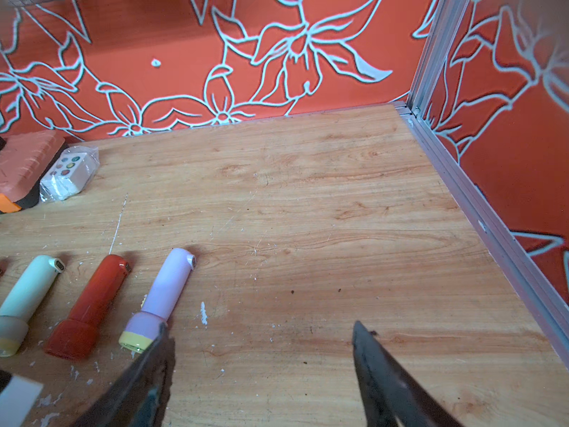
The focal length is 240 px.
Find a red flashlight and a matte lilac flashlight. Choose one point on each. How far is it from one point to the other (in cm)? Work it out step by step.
Red flashlight: pixel (72, 341), depth ≈ 27.3 cm
Matte lilac flashlight: pixel (140, 332), depth ≈ 25.9 cm
Offset across the image ≈ 8.7 cm
Depth offset = 27.3 - 25.9 = 1.4 cm
Distance = √(offset across the image² + depth offset²) = √(8.7² + 1.4²) = 8.8 cm
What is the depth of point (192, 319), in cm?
30.5
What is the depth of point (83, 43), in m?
0.50
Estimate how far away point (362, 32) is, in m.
0.48
